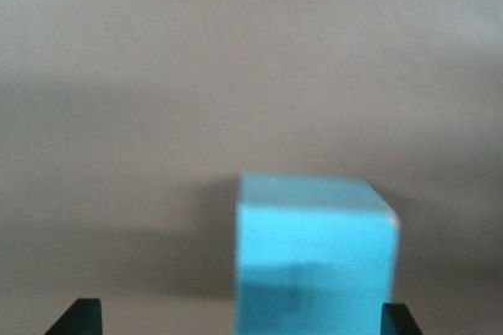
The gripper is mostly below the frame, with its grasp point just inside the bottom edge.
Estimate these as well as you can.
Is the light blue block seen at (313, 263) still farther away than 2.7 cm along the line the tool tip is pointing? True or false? False
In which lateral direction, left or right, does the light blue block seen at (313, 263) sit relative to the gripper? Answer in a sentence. Measured against the claw, the light blue block seen at (313, 263) lies right.
